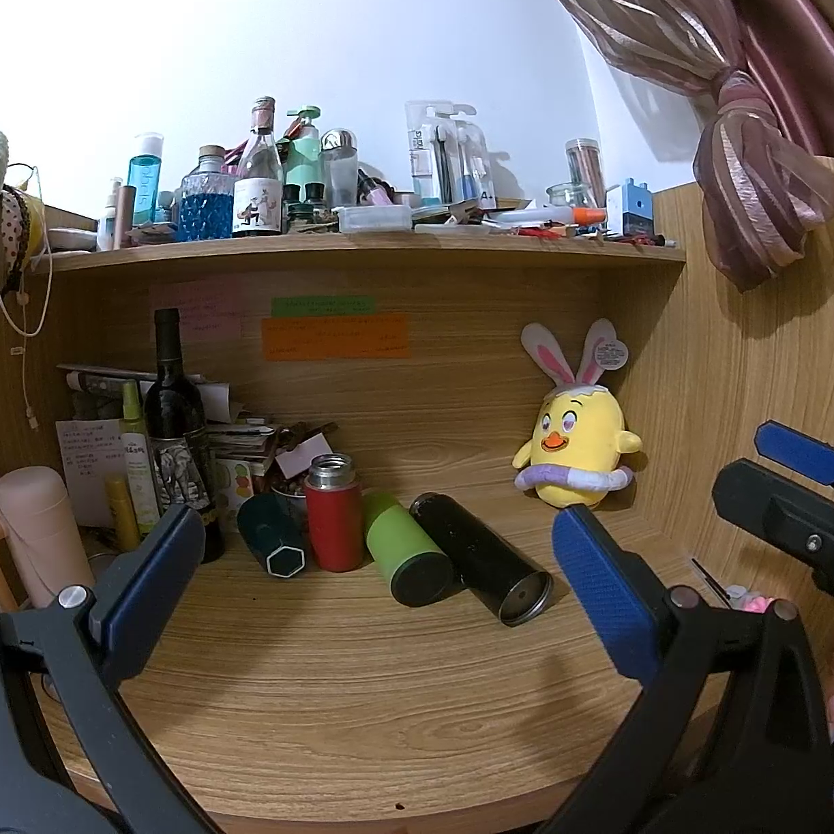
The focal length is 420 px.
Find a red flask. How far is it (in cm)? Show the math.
Location: (333, 512)
Edges: (307, 515), (362, 510)
Apparent span = √((362 - 307)² + (515 - 510)²) = 55 px
Actual span ≈ 6.0 cm
Depth = focal length × actual span / apparent span = 420 × 6.0 / 55 = 45.8 cm
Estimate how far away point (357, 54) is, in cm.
52.3
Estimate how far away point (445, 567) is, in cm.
37.8
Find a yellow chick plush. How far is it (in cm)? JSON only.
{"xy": [577, 446], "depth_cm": 51.2}
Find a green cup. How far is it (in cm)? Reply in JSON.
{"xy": [405, 548], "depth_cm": 38.7}
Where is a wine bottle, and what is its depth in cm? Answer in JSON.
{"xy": [179, 425], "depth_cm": 41.1}
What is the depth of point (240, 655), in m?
0.302
